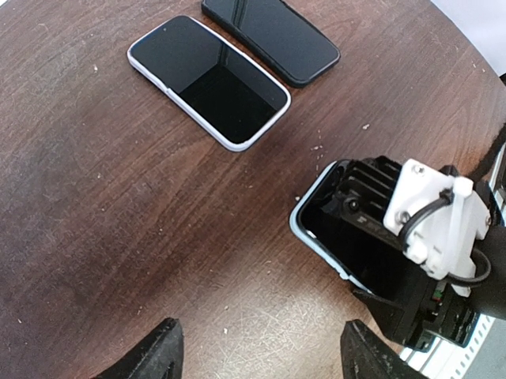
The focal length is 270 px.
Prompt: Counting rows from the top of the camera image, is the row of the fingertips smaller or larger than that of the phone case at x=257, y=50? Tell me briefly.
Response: The row number is larger for the fingertips.

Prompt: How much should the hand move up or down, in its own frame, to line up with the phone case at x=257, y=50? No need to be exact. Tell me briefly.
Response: It's 12 cm up.

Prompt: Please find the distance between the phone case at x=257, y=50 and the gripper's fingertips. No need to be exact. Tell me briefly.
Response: Looks like 23 cm.

